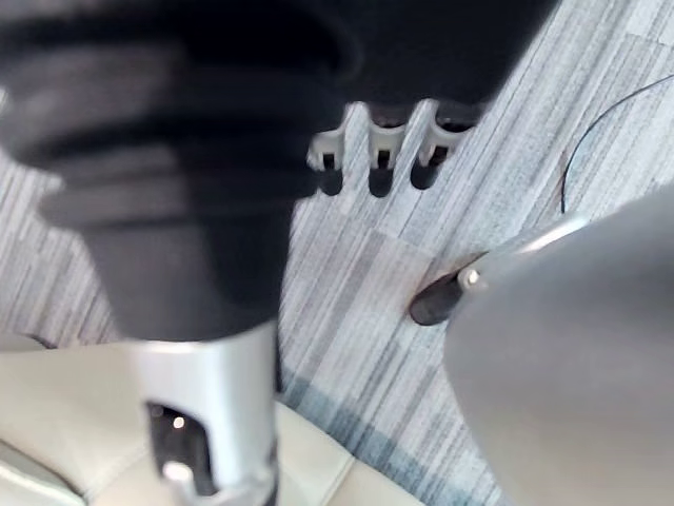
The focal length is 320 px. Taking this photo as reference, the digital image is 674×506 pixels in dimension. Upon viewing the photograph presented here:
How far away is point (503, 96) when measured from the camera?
21.80 inches

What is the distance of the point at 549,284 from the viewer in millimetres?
154

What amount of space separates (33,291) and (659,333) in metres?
1.209

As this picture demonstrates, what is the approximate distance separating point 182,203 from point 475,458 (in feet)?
2.000

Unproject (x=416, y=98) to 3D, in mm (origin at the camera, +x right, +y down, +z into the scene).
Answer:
(19, -37, 69)

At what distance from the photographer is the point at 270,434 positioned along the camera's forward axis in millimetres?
53

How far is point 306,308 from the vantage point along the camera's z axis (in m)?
0.615

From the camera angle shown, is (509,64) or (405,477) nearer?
(509,64)

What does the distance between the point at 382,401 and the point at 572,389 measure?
459mm

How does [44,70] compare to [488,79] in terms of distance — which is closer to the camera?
[44,70]

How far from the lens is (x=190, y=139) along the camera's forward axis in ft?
0.133

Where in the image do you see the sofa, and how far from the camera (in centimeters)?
(63,421), 29.8 centimeters

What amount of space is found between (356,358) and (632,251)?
491mm

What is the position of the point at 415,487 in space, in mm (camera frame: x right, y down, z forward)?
(142, 363, 519)

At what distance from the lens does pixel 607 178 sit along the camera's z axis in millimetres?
491

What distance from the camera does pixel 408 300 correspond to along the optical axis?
1.832ft

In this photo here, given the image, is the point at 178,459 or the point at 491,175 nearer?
the point at 178,459

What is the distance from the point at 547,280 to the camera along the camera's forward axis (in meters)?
0.156
